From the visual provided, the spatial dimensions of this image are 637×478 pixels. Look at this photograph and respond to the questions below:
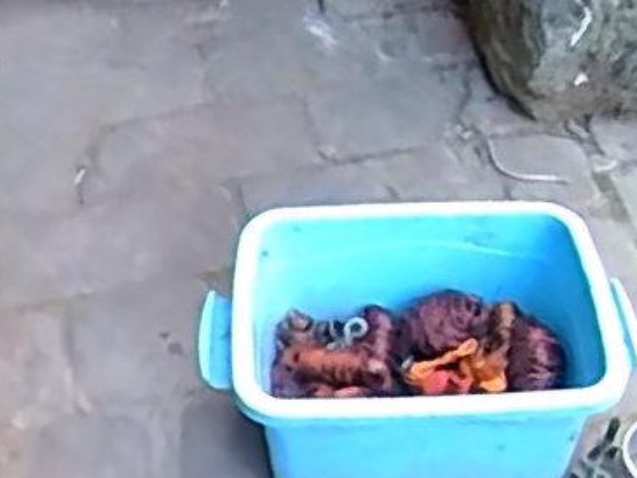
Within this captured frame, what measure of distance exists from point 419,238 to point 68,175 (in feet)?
1.38

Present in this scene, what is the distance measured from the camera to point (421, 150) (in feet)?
3.38

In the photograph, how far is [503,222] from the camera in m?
0.77

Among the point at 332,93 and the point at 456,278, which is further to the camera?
the point at 332,93

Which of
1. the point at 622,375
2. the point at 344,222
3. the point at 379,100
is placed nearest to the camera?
the point at 622,375

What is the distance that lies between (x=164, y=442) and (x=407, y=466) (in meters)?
0.21

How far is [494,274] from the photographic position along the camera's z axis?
31.55 inches

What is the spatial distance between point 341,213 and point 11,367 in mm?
316

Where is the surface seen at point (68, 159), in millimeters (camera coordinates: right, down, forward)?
(-252, -81, 1053)

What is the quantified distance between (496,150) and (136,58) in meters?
0.42

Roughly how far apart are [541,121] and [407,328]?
0.34 metres

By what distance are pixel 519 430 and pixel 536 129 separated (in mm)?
450

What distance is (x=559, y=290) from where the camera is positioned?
0.76m

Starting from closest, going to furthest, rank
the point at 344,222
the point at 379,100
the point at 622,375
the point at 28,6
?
the point at 622,375 < the point at 344,222 < the point at 379,100 < the point at 28,6

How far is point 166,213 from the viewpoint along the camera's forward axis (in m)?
1.00

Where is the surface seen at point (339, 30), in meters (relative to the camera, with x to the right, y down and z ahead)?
(0.024, -0.241, 1.172)

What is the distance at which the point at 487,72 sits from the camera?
42.03 inches

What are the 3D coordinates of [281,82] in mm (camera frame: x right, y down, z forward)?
(-39, -170, 1107)

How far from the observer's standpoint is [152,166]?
3.416 feet

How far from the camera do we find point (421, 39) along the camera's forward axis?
1.17m

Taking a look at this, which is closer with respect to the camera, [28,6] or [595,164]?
[595,164]

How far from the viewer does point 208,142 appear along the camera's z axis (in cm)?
105.7
